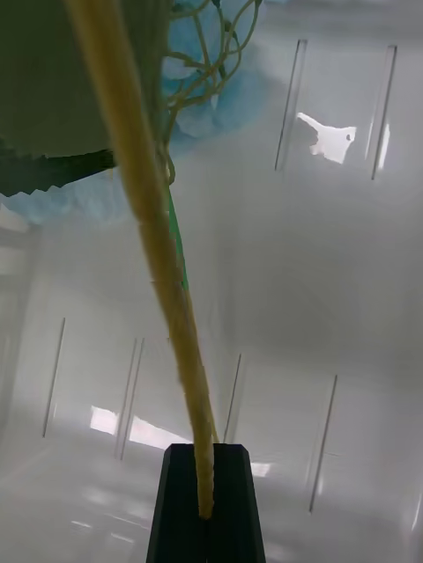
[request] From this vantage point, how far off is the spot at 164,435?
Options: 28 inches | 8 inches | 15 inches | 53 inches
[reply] 8 inches
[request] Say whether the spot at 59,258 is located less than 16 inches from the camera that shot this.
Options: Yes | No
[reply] Yes
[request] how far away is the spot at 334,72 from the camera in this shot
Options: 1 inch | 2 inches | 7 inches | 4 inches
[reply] 7 inches
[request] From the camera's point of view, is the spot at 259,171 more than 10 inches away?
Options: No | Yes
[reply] No
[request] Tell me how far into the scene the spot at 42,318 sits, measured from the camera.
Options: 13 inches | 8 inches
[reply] 8 inches
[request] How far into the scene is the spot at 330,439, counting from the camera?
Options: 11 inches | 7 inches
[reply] 7 inches
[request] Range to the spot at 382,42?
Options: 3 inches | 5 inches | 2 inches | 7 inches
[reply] 7 inches
